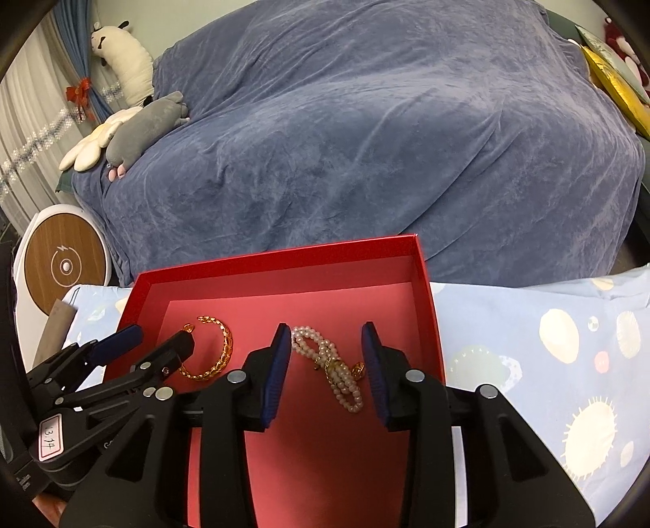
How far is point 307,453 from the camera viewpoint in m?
0.120

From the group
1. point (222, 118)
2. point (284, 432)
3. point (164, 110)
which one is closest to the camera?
point (284, 432)

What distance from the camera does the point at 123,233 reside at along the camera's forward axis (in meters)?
0.787

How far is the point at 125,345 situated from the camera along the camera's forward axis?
14.4 centimetres

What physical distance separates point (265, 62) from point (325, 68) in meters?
0.238

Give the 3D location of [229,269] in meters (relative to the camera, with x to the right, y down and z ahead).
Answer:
(-0.075, 0.004, 0.187)

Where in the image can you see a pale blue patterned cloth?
(548, 345)

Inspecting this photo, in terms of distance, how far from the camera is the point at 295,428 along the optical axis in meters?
0.133

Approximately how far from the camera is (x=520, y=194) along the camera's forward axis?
442 mm

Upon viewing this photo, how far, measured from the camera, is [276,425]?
0.136m

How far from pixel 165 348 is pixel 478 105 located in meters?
0.659

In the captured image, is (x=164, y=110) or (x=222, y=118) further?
(x=164, y=110)

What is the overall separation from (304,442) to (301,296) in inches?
4.25

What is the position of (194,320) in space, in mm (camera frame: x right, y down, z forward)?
(-121, 52, 204)

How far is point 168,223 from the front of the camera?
71.7 centimetres

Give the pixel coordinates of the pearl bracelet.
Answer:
[330, 365]

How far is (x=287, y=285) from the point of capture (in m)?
0.191

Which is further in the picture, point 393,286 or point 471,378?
point 393,286

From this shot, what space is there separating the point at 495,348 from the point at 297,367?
0.136 m
